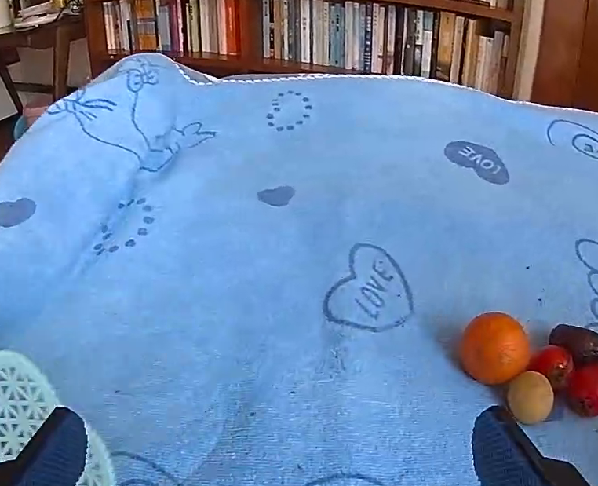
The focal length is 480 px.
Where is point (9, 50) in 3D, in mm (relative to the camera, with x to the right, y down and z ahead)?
(-1790, -1247, 2467)

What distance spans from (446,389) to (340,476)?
8.0 centimetres

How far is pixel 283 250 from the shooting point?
331 millimetres

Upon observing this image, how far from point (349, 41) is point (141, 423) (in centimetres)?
133.5

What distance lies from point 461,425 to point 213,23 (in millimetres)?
1596

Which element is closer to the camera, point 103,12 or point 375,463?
point 375,463

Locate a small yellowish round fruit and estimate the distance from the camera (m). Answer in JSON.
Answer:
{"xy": [530, 398], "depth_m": 0.220}

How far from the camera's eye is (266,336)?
0.885 feet

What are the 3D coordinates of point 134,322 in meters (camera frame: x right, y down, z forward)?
(-0.097, 0.046, 0.272)

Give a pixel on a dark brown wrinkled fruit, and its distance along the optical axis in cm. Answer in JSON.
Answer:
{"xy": [582, 344], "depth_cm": 23.8}

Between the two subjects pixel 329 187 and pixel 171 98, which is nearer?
pixel 329 187

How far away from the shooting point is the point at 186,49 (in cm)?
163.6

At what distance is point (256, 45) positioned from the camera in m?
1.486

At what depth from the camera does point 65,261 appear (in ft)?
0.946

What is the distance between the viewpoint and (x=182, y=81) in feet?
1.762

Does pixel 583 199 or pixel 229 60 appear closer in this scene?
pixel 583 199

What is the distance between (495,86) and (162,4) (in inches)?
47.22

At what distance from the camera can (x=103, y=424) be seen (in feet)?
0.707

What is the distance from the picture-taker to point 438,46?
3.988 ft
